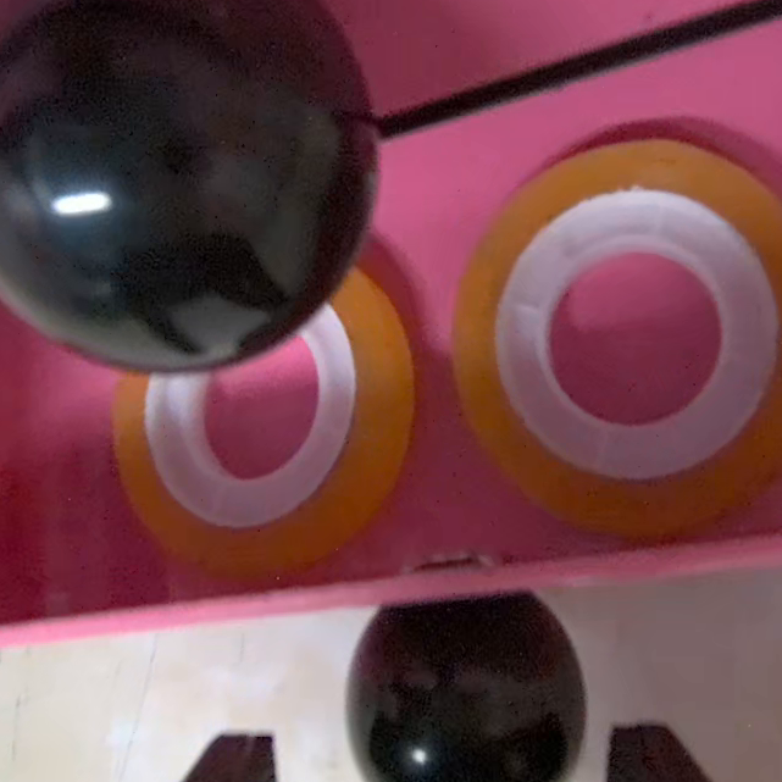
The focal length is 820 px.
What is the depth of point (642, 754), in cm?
9.3
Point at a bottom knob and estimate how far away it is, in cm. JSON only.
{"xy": [467, 725], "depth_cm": 10.5}
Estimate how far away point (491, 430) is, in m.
0.133
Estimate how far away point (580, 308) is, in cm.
13.3
